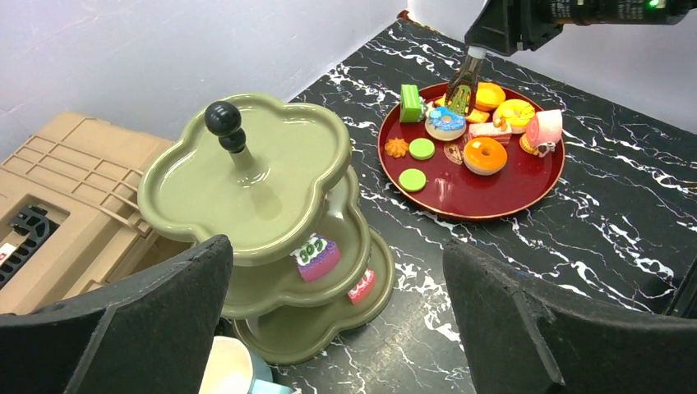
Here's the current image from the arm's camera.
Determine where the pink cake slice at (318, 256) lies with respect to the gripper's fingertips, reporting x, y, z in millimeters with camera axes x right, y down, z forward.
(-22, 41, 223)

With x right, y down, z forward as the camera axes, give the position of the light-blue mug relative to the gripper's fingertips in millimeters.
(-106, 164, 223)

